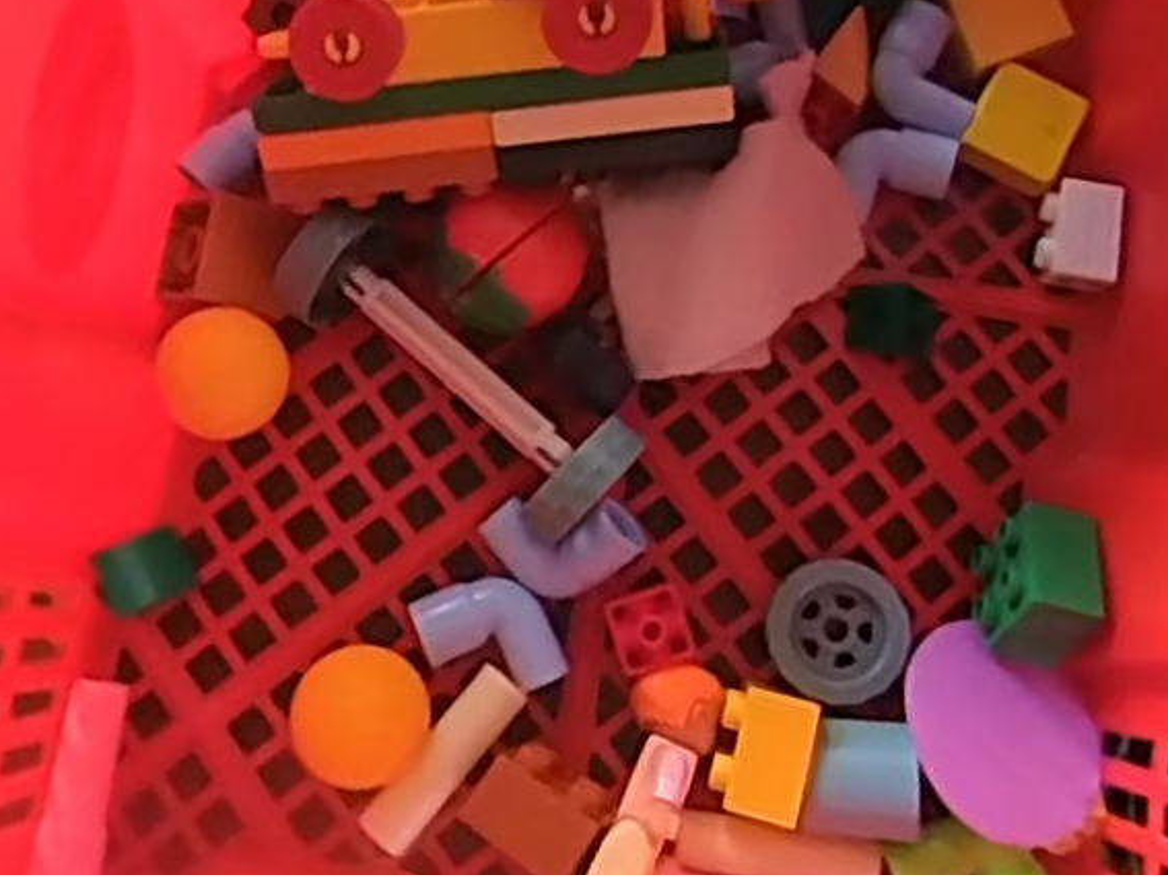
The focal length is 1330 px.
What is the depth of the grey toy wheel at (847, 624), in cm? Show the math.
Edge pixels: (838, 557), (838, 710)
True span ≈ 4.3 cm
Apparent span = 710 − 557 = 153 px
Depth = focal length × true span / apparent span = 1330 × 4.3 / 153 = 37.4 cm
